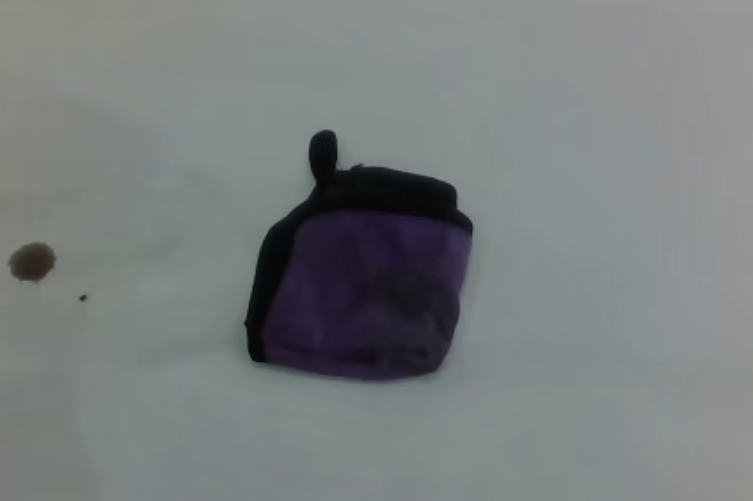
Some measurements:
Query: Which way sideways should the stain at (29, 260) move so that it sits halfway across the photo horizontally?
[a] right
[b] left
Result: a
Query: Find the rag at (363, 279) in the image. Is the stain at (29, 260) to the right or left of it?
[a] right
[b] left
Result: b
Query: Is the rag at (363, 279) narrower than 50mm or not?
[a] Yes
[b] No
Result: b
